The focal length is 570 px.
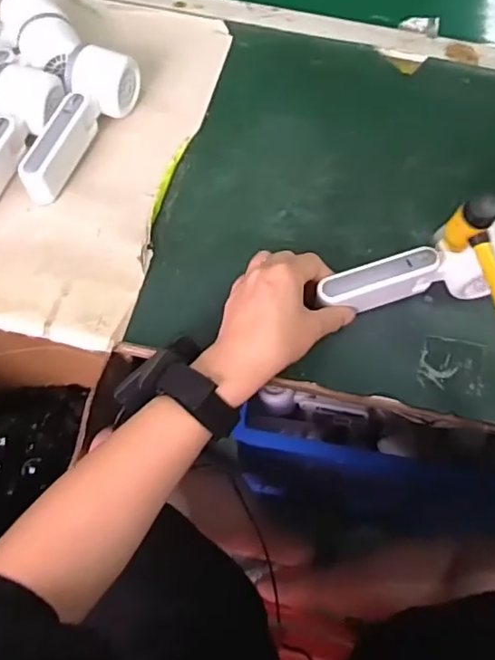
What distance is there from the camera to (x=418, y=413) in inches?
17.66

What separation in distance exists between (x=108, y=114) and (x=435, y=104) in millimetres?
338

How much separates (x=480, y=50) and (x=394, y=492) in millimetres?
619

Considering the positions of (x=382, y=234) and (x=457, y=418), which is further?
(x=382, y=234)

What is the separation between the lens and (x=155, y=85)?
595 millimetres

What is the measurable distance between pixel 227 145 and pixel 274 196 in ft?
0.249

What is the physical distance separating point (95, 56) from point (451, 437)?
0.679m

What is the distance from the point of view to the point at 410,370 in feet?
1.507

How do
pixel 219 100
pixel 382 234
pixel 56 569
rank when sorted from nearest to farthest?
pixel 56 569 → pixel 382 234 → pixel 219 100

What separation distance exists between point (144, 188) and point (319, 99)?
21.2 centimetres

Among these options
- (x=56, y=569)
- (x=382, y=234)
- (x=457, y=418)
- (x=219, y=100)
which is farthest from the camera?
(x=219, y=100)

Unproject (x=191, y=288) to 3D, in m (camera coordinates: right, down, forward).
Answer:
(-0.048, -0.036, 0.493)

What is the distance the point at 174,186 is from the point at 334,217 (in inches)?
5.99

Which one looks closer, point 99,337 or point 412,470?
point 99,337

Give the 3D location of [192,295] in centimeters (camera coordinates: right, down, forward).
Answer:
(-4.7, -3.0, 49.0)

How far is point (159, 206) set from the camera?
1.706ft

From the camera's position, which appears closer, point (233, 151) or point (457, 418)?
point (457, 418)

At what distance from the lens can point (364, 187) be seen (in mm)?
530

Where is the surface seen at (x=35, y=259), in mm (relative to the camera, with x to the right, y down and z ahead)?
(-183, -62, 498)

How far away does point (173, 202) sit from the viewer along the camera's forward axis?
52.7 cm

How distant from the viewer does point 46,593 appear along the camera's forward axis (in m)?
0.336

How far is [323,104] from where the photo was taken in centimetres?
58.5

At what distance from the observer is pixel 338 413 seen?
32.85 inches
